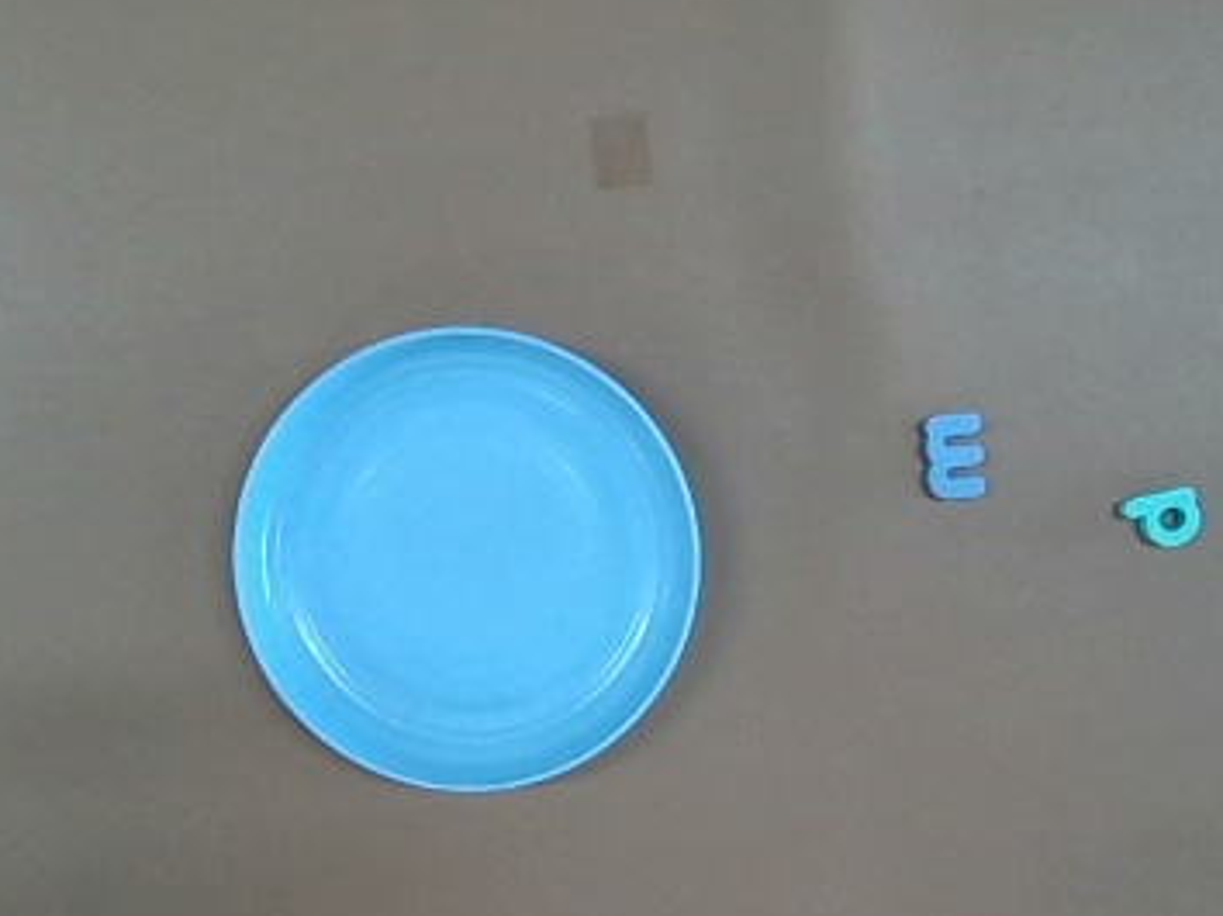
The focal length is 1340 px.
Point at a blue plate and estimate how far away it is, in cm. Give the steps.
Location: (468, 537)
Endpoints: (233, 559), (699, 559)
Apparent size = 699 - 233 = 466 px
Physical size ≈ 19.9 cm
Distance = focal length × physical size / apparent size = 1340 × 19.9 / 466 = 57.2 cm
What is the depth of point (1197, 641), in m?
0.595
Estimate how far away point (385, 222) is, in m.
0.572
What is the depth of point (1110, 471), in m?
0.585
